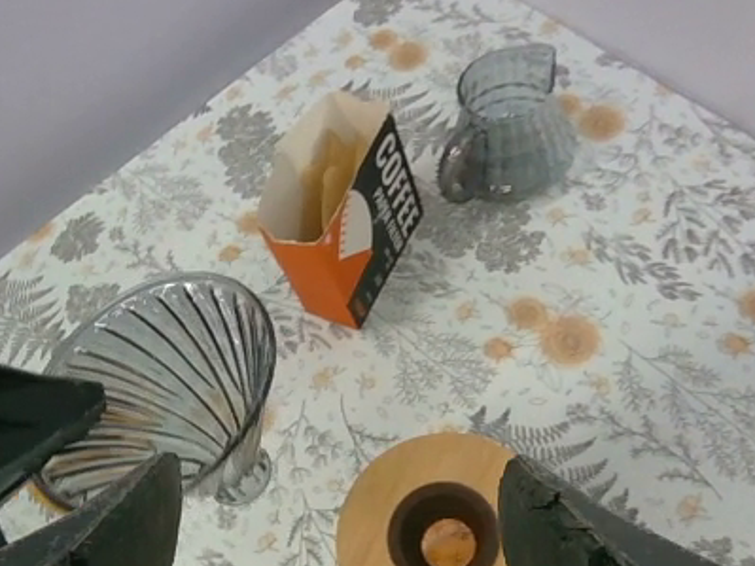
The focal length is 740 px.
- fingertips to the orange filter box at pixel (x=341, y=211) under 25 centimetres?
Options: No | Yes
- No
